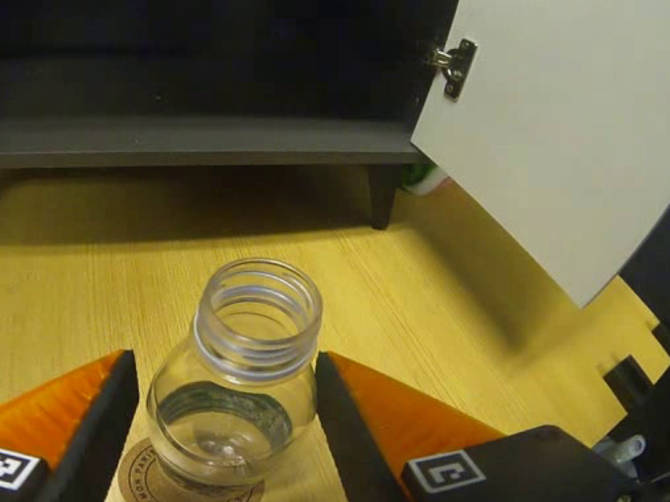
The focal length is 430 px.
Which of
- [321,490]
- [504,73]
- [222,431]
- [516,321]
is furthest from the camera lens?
[516,321]

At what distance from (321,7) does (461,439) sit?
59.0 centimetres

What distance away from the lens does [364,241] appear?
1.530 feet

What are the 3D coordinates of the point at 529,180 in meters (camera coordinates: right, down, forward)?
(0.147, -0.051, 0.288)

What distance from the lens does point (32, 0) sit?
32.9cm

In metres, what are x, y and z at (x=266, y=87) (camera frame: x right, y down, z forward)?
(-0.069, -0.200, 0.421)

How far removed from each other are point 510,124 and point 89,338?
37.0cm

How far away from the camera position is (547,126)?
264 mm

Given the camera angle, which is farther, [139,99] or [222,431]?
[139,99]

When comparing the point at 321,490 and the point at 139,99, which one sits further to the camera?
the point at 139,99

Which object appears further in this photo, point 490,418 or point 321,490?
point 490,418

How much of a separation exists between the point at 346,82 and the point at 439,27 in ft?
0.60

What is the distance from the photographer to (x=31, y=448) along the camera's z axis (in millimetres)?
73

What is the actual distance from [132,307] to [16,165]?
0.16 meters

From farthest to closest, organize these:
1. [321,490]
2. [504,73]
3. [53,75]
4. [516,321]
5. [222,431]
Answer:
[516,321] → [53,75] → [504,73] → [321,490] → [222,431]

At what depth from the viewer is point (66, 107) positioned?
0.949 ft

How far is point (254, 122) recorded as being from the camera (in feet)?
1.15

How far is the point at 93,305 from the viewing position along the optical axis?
30.2 centimetres

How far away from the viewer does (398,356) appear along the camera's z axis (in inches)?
14.21

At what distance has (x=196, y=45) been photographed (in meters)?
0.48

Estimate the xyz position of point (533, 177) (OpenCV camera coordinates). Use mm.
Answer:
(149, -53, 284)

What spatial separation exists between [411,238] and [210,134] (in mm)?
274

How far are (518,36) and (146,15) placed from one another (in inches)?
17.35
